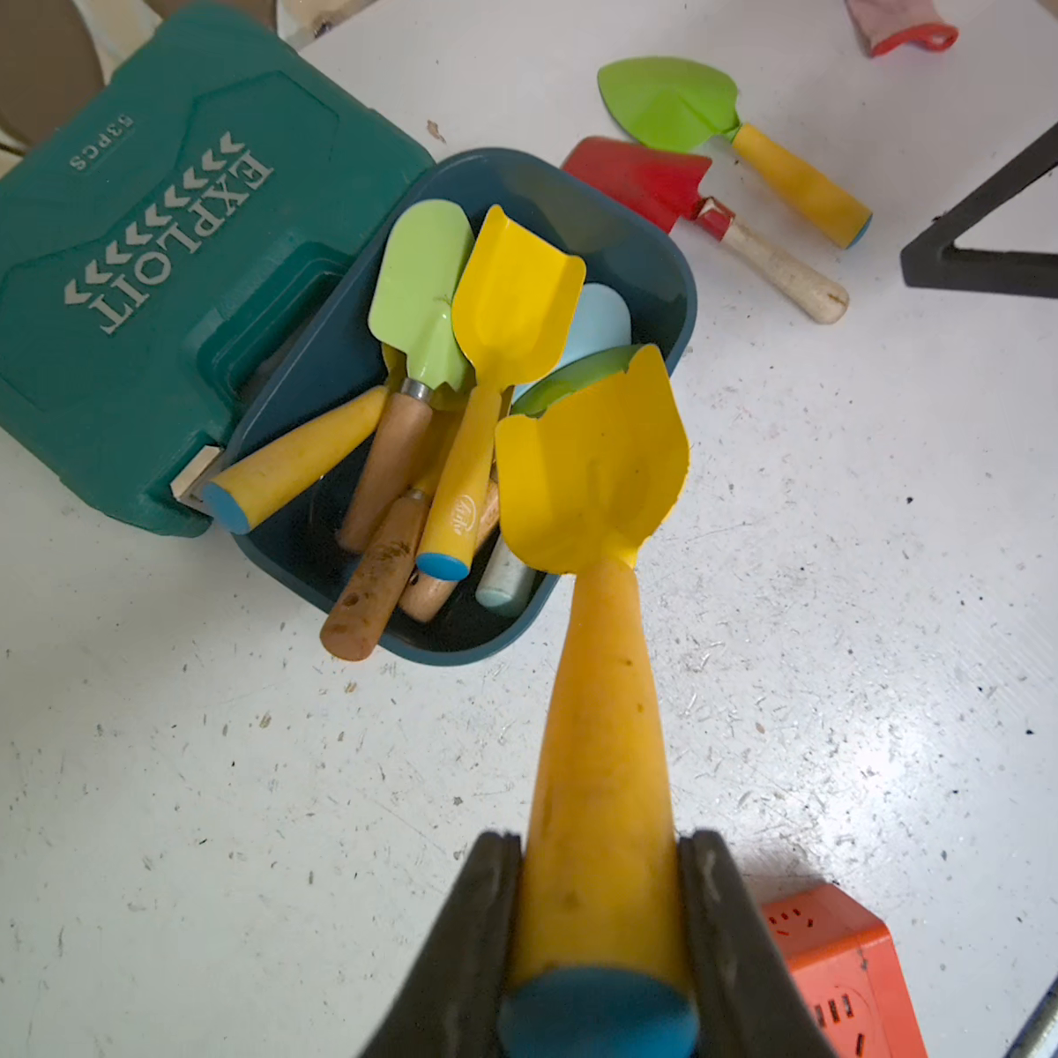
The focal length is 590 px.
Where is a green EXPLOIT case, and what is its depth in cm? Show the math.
Position in the image: (110, 284)
Endpoints: (13, 434), (299, 59)
Size in the image = sqrt((299 - 13)^2 + (434 - 59)^2) = 472 px
Physical size ≈ 24.0 cm
Depth = focal length * physical size / size in the image = 590 * 24.0 / 472 = 30.0 cm
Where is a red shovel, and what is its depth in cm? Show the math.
Position in the image: (644, 178)
Endpoints: (590, 136), (843, 288)
Size in the image = sqrt((843 - 590)^2 + (288 - 136)^2) = 295 px
Physical size ≈ 19.2 cm
Depth = focal length * physical size / size in the image = 590 * 19.2 / 295 = 38.4 cm
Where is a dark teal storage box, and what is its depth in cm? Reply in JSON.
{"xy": [333, 365], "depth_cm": 30.7}
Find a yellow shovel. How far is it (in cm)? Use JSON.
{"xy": [522, 280], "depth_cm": 34.1}
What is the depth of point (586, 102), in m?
0.42
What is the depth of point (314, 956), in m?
0.29
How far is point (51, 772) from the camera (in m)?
0.30
